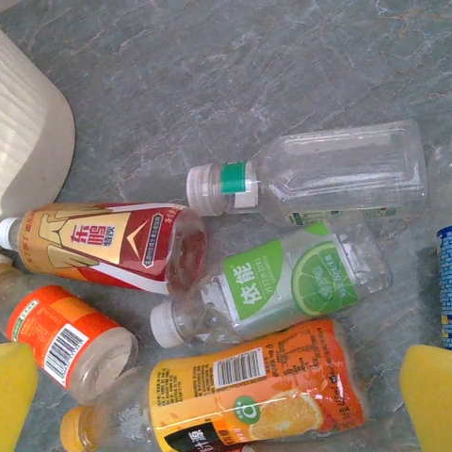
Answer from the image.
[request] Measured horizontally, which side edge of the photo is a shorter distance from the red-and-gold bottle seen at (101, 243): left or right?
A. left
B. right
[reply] A
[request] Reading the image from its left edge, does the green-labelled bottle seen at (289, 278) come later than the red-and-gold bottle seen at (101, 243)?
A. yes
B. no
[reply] A
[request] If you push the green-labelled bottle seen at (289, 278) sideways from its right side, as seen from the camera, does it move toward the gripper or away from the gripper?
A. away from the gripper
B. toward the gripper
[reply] B
